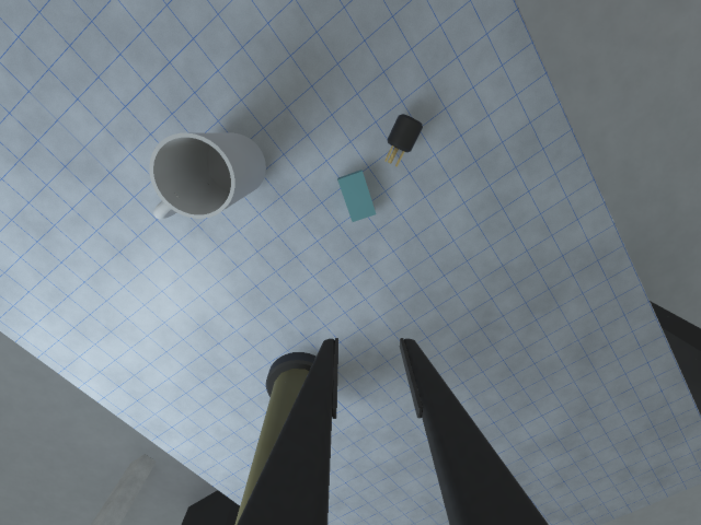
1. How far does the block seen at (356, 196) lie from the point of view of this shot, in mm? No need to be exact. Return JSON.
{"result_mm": 356}
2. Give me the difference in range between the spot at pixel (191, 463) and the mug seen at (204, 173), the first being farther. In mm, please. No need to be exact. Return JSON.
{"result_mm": 183}
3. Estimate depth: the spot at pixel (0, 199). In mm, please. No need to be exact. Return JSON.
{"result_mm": 366}
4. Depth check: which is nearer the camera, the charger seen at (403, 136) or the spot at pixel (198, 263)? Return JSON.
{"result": "charger seen at (403, 136)"}
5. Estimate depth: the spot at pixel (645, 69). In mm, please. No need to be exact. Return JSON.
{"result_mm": 1057}
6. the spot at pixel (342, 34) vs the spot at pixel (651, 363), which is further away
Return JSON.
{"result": "spot at pixel (651, 363)"}
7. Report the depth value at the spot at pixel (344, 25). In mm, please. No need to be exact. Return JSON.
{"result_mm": 312}
